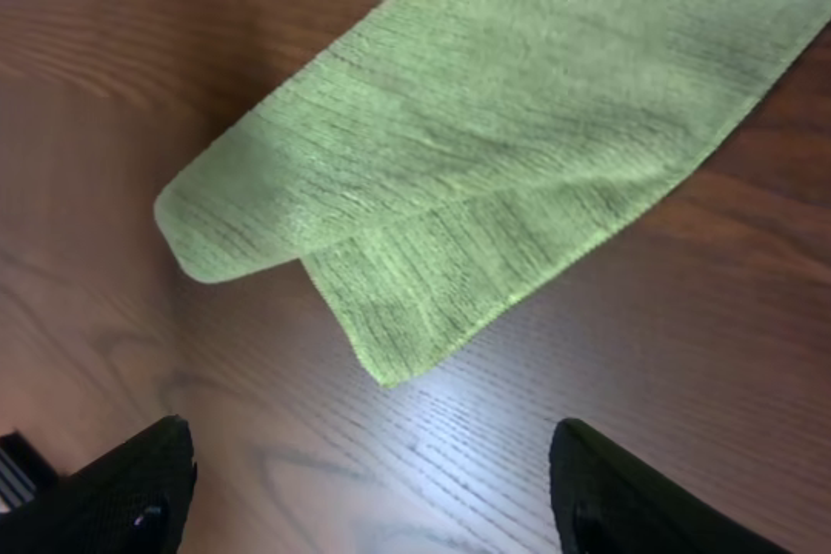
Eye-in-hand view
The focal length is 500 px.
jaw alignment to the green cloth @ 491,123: 0.062 metres right, 0.036 metres up
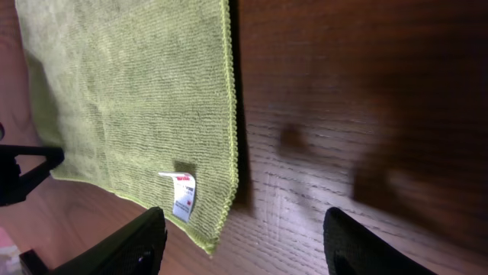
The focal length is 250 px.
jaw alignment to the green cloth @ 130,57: 0.080 metres left, 0.049 metres up
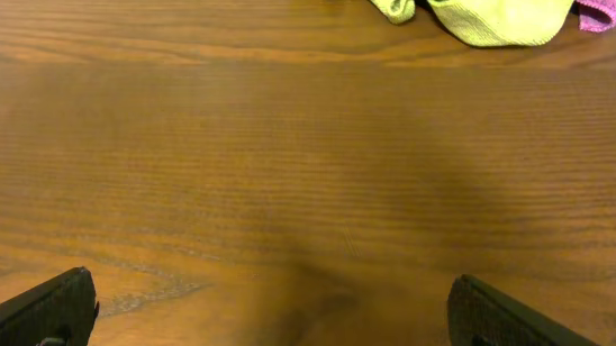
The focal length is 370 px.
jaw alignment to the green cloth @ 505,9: 0.173 metres right, 0.068 metres up
